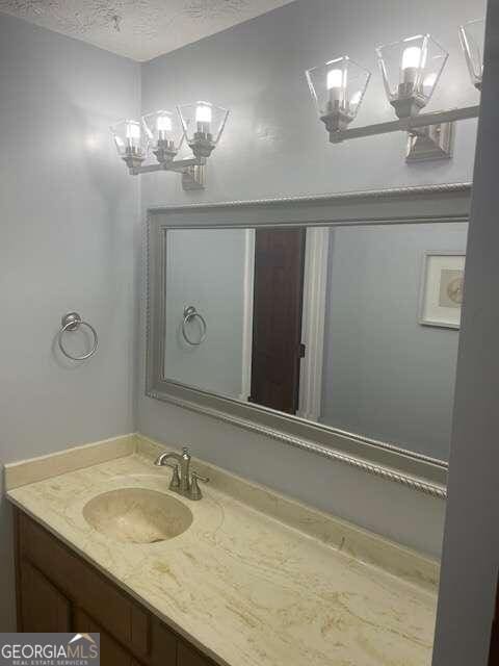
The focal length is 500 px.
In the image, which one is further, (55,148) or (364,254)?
(55,148)

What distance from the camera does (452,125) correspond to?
1.17 m

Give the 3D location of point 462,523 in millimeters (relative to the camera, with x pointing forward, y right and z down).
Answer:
(560, 239, 214)

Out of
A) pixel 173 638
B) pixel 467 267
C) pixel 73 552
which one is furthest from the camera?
pixel 73 552

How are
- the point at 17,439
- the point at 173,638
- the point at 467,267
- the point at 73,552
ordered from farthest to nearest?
the point at 17,439
the point at 73,552
the point at 173,638
the point at 467,267

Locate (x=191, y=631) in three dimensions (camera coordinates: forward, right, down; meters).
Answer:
(1.12, -0.13, 0.67)

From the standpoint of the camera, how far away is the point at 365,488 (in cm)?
141

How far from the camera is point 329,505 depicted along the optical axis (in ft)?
4.89

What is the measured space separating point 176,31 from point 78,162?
555 mm

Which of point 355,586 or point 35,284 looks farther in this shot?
point 35,284

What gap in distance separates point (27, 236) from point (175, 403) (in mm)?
788

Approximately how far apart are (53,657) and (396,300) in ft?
4.69

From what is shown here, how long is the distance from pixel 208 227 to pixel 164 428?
0.81 metres

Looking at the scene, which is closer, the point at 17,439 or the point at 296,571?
the point at 296,571

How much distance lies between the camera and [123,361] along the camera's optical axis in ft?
6.70

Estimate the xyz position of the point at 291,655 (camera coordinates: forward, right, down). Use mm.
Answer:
(1069, 90, 690)

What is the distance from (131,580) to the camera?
129 cm

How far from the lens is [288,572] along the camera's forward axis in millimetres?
1343

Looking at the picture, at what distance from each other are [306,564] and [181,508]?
1.67ft

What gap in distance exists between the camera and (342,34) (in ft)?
4.44

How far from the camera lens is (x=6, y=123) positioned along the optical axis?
1604 millimetres

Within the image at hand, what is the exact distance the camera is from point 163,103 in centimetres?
186

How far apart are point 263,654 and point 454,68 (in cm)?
138
